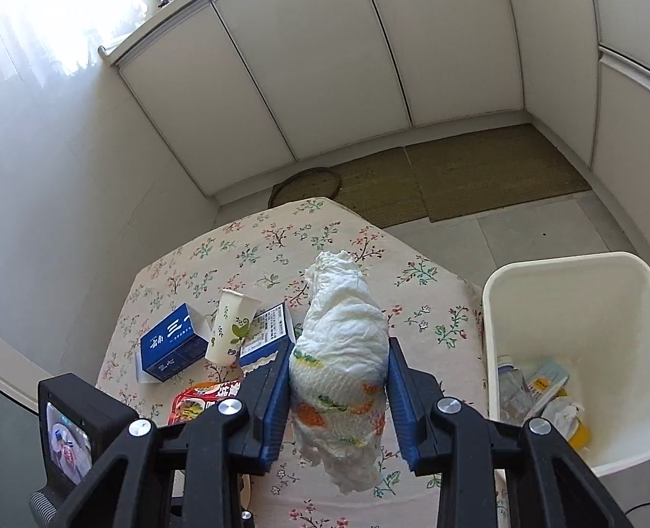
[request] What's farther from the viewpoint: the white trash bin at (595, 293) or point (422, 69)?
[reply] point (422, 69)
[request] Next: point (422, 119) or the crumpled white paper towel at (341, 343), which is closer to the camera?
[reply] crumpled white paper towel at (341, 343)
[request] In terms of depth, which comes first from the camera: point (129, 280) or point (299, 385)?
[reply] point (299, 385)
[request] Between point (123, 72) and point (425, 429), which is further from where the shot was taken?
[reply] point (123, 72)
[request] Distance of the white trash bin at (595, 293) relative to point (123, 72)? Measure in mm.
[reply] 1286
